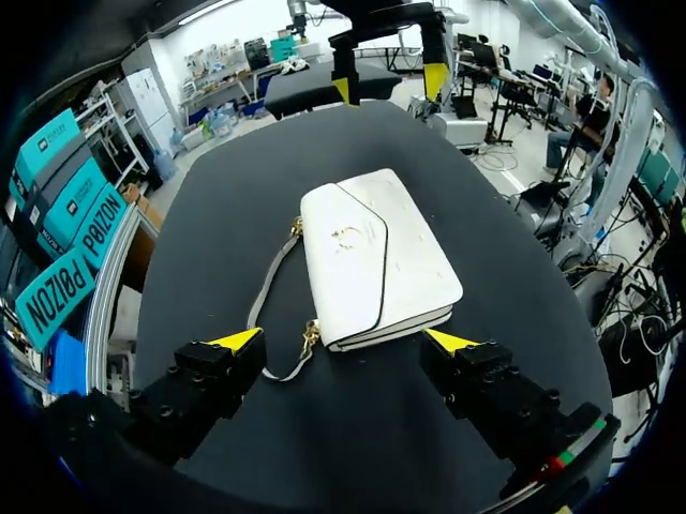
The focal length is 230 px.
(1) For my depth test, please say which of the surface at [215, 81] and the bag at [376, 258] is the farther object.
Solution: the surface at [215, 81]
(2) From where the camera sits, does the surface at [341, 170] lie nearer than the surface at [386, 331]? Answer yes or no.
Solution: no
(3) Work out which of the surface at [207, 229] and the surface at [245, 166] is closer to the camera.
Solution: the surface at [207, 229]
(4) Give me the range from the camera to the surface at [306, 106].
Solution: approx. 36.4 inches
